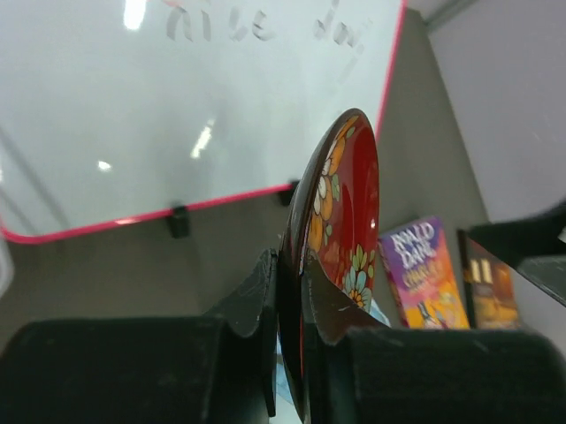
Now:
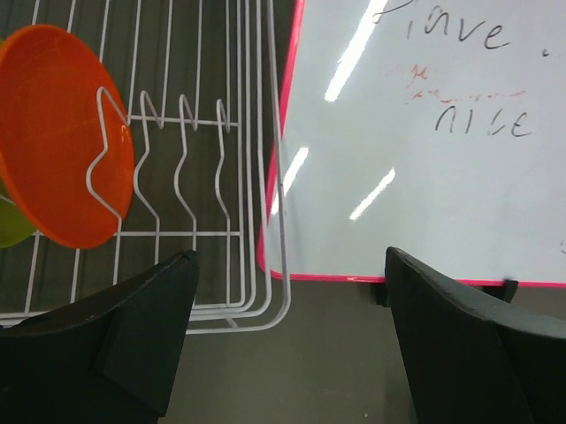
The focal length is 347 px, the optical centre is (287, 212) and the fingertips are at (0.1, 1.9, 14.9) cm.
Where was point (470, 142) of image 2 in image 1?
[213, 51]
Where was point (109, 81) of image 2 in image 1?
out of view
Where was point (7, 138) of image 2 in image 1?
out of view
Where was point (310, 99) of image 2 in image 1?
out of view
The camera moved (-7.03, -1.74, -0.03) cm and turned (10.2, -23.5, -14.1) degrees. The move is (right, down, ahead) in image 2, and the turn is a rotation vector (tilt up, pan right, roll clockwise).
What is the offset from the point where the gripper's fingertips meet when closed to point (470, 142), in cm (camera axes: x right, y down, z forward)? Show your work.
In image 1: (213, 51)
Lens distortion: small
With the camera's turn undone = (213, 51) rotated by (-10.2, 23.5, 14.1) degrees = (389, 124)
Shift in x = 389 - 470 = -81 px
Pixels from centre = 389 - 287 = 102 px
Depth = (focal length × move right - pixels from centre × move ahead) / shift = (347 × (-7.03) - 102 × (-0.03)) / (-81) = (-2439.41 - (-3.06)) / (-81) = -2436.35 / (-81) = 30.1 cm
Right of the camera = (x - centre x) × depth / focal length = (470 - 287) × 30.1 / 347 = 15.9 cm
Down from the camera = (y - centre y) × depth / focal length = (142 - 212) × 30.1 / 347 = -6.1 cm
Offset = (right, down, depth) - fingertips = (15.9, -6.1, 30.1) - (0.1, 1.9, 14.9) = (15.8, -8.0, 15.2) cm
Is that point where the fingertips would close? no
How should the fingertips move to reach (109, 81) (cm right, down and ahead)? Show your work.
In image 1: out of view, so can't triangulate
Depth by eye ≈ 28.8 cm
Right of the camera ≈ -15.0 cm
Down from the camera ≈ -11.0 cm
Offset = (right, down, depth) - fingertips = (-15.0, -11.0, 28.8) - (0.1, 1.9, 14.9) = (-15.1, -12.9, 13.9) cm
Is that point where the fingertips would close? no
